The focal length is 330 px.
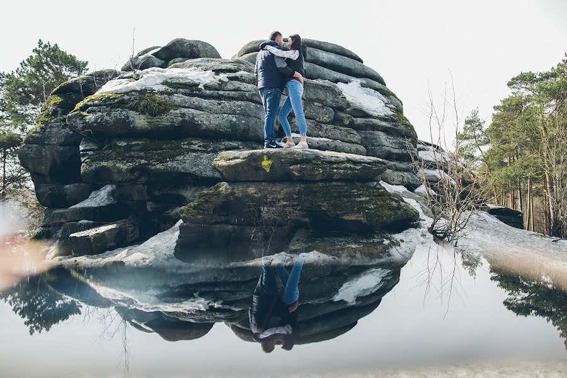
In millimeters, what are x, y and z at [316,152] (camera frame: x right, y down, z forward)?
(1140, -1249, 11438)

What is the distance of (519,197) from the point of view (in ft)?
94.9

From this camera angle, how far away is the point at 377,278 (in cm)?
828

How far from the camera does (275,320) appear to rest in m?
5.55

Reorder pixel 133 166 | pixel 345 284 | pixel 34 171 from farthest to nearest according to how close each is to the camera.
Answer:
pixel 34 171
pixel 133 166
pixel 345 284

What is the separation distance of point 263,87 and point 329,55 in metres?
15.6

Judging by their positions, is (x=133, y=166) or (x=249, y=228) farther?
(x=133, y=166)

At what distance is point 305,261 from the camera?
993 centimetres

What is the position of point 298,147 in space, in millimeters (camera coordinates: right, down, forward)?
(530, -1440, 11398)

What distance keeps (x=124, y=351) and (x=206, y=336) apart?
1180 mm

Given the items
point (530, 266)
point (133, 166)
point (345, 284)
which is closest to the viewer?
point (345, 284)

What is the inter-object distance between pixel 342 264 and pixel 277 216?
273 cm

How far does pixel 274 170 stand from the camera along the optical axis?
36.3ft

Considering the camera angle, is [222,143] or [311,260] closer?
[311,260]

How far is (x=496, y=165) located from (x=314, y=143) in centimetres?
2459

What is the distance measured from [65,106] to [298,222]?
1382 centimetres

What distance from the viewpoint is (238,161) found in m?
11.2

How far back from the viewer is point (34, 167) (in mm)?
15617

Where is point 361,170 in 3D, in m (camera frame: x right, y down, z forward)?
(2.80, -0.67, 11.95)

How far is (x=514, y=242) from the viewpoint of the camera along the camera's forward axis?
13352 millimetres

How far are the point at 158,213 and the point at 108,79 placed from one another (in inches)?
363

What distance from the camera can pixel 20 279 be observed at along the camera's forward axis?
32.2 ft
